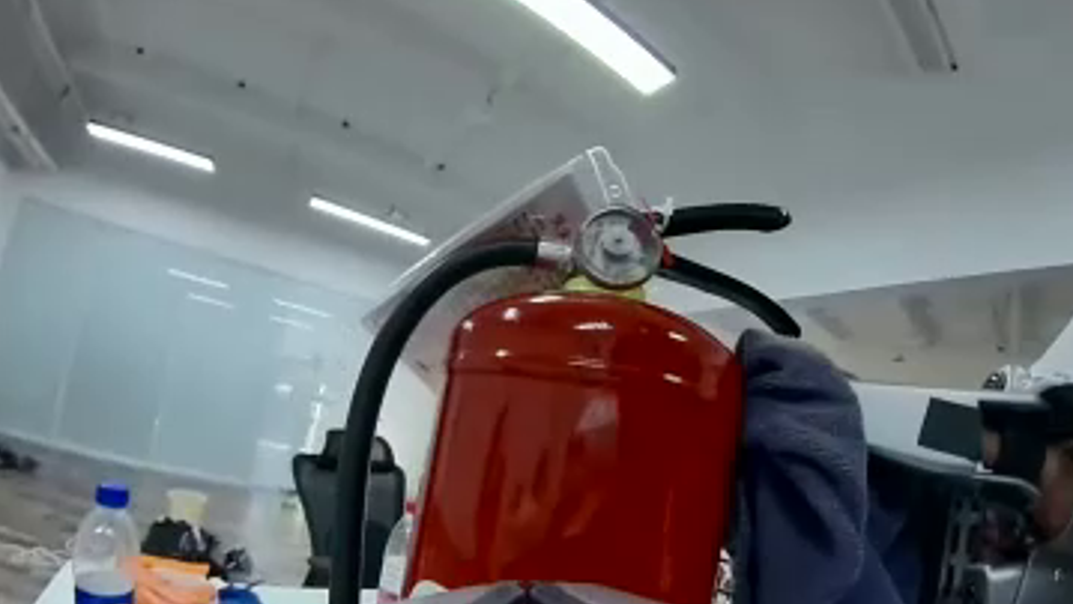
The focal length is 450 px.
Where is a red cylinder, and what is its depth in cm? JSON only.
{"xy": [590, 414], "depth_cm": 14.0}
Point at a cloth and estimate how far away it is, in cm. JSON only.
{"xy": [802, 473], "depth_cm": 14.6}
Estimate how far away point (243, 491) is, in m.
4.195
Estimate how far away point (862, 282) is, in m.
2.191
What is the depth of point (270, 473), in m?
4.421
